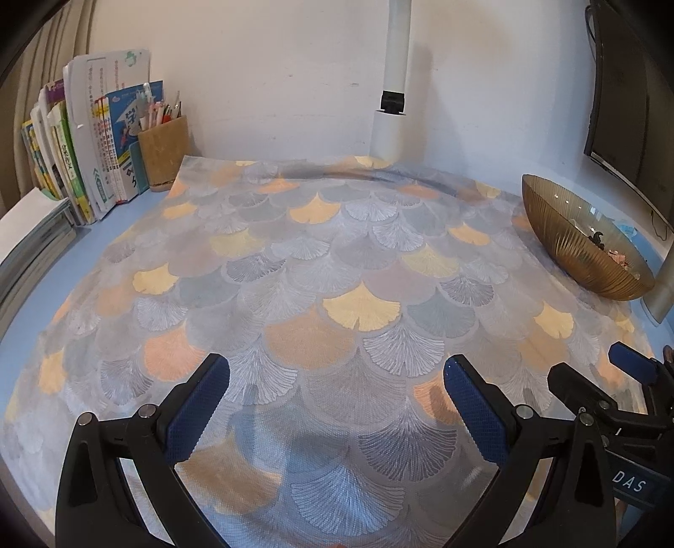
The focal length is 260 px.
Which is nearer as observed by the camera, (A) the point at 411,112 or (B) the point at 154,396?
(B) the point at 154,396

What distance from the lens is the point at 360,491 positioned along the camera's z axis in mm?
97

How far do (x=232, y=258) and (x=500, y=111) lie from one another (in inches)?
18.47

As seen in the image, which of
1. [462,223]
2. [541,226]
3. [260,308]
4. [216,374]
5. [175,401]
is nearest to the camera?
[175,401]

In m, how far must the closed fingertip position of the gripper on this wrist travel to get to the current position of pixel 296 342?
0.042

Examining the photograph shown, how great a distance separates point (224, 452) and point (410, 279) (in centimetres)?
18.9

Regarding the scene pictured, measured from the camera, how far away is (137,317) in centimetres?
16.6

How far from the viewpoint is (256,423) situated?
0.122 meters

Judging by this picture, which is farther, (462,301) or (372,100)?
(372,100)

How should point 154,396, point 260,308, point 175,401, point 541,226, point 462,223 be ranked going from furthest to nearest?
point 462,223, point 541,226, point 260,308, point 154,396, point 175,401

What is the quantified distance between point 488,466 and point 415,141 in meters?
0.438

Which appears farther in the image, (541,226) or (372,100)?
(372,100)

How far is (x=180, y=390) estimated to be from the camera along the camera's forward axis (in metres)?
0.068

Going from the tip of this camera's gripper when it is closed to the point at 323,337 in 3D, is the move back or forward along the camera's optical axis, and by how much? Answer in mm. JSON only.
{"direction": "forward", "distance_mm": 39}

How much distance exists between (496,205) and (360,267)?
0.913 ft

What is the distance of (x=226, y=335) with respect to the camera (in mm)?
164

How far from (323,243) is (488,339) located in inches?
6.67

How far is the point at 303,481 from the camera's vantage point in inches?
3.95

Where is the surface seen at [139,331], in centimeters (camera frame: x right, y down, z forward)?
(-15.1, 3.9, 15.6)

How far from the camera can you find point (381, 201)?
28.6 centimetres

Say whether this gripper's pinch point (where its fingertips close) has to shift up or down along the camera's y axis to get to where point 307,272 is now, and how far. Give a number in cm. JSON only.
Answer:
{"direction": "up", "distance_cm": 4.3}

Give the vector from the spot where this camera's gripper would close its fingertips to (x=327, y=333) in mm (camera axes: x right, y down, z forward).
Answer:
(-4, 0, 41)

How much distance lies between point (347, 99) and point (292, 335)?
0.372 metres

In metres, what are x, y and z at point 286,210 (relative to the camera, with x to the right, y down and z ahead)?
(-0.055, -0.082, 0.289)

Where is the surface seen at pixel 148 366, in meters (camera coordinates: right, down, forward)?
(-0.127, 0.058, 0.137)

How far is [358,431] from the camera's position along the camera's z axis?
123 mm

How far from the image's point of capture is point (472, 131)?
0.341 meters
